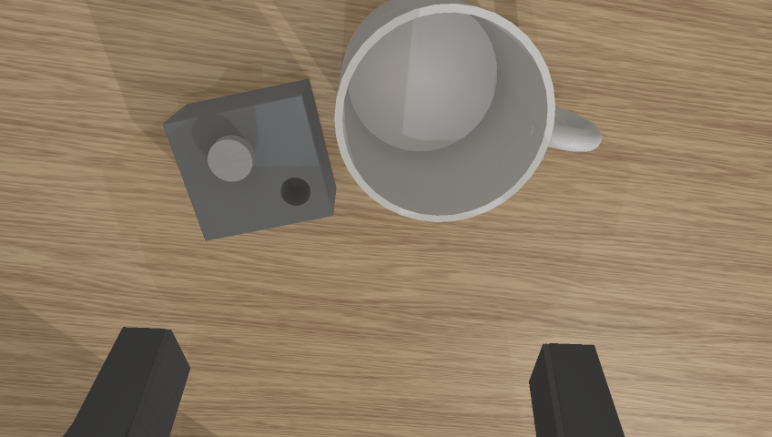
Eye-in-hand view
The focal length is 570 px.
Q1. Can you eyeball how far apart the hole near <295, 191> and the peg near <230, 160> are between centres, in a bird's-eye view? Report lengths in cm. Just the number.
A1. 3.5

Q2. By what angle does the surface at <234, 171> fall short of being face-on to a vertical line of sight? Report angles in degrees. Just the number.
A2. 0

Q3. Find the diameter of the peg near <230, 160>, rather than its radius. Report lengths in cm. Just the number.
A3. 2.1

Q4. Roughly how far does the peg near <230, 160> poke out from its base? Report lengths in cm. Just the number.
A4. 0.8

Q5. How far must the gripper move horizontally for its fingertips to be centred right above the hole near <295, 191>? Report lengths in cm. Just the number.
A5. 3.9

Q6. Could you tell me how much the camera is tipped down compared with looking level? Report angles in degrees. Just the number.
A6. 66

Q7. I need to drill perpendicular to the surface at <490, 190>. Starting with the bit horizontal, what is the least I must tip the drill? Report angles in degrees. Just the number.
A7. 0

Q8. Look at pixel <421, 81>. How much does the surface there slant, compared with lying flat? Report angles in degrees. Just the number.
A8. 0

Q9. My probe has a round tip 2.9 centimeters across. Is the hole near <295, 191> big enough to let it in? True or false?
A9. false

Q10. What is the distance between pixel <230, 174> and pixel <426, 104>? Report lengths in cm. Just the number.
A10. 11.1

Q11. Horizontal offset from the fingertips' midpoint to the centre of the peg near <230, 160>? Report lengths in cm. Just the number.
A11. 6.2

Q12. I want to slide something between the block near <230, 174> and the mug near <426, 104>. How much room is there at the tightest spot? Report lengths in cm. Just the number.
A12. 1.6

